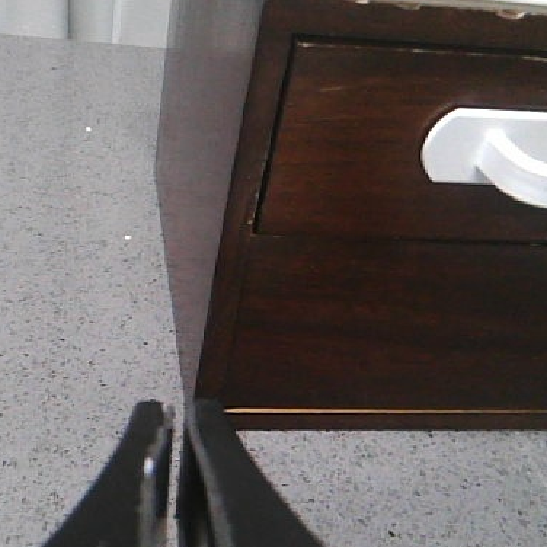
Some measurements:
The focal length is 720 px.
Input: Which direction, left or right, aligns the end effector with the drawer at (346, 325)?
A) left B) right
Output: B
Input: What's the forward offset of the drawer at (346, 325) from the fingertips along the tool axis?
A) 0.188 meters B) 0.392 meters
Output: A
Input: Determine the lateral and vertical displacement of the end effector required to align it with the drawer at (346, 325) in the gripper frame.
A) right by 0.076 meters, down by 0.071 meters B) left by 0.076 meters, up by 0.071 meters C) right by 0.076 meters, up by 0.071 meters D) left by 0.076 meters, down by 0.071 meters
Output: A
